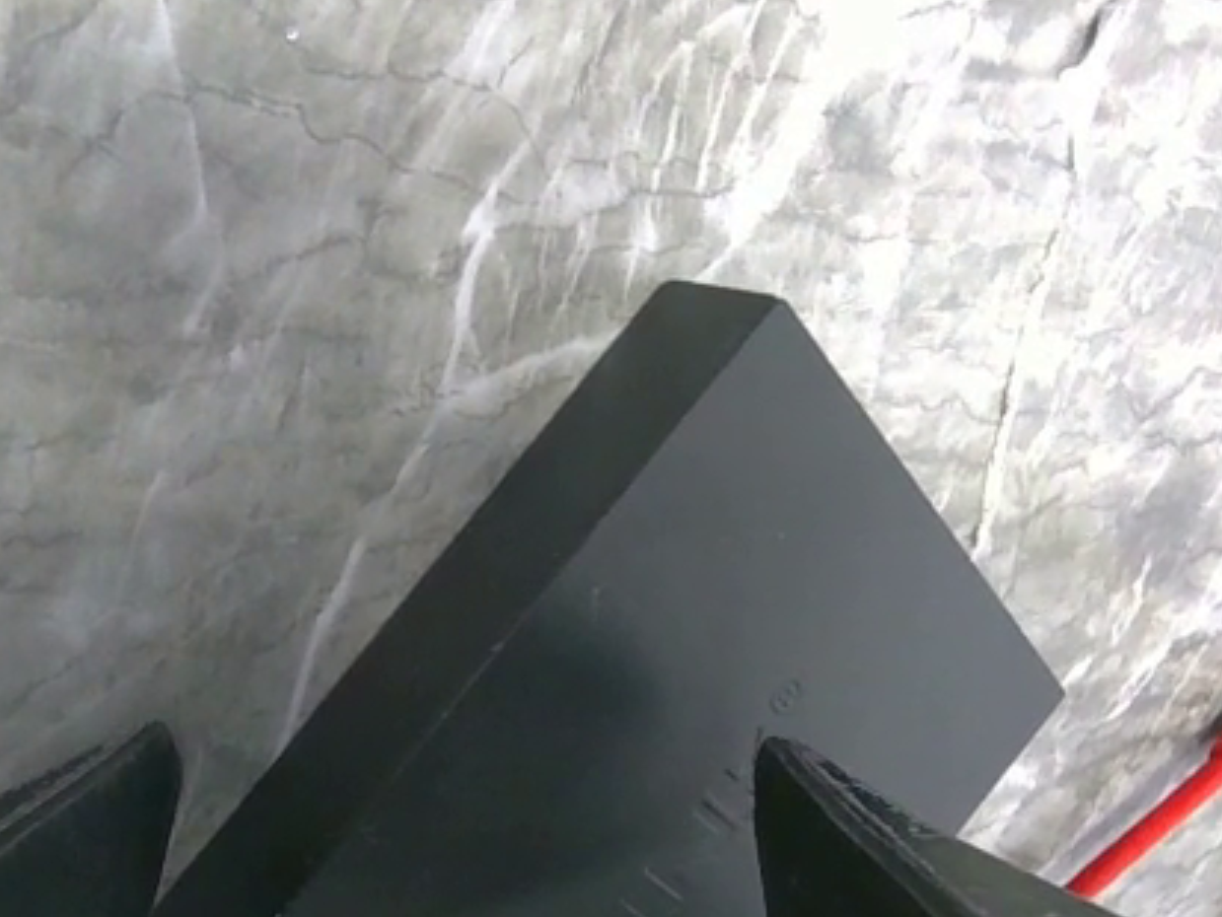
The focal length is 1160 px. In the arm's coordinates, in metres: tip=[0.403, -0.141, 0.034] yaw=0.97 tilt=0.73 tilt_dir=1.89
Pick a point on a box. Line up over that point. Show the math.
Box: at (596, 794)
Spot straight below the gripper: (456, 757)
Error right in the image ~ 0.018 m
Error up in the image ~ -0.007 m
Image right, in the arm's axes = (cos(yaw), sin(yaw)) = (cos(0.97), sin(0.97)) = (0.565, 0.825)
Image up, in the arm's axes = (-sin(yaw), cos(yaw)) = (-0.825, 0.565)
Move = error right * image right + error up * image up = 0.018 * (0.565, 0.825) + (-0.007) * (-0.825, 0.565) = (0.016, 0.011) m
Goal = tip + move = (0.403, -0.141) + (0.016, 0.011) = (0.419, -0.130) m
Distance to move = sqrt(0.016**2 + 0.011**2) = 0.019 m
Lined up before moving (within 0.02 m)? 0.019 < 0.02, so yes
